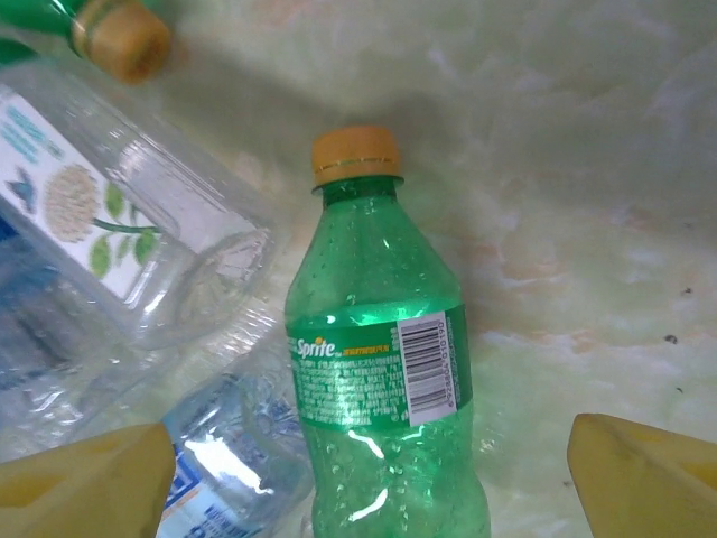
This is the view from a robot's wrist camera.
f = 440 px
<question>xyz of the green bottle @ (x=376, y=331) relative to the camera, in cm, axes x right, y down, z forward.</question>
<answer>(0.4, 1.8, 12.5)</answer>
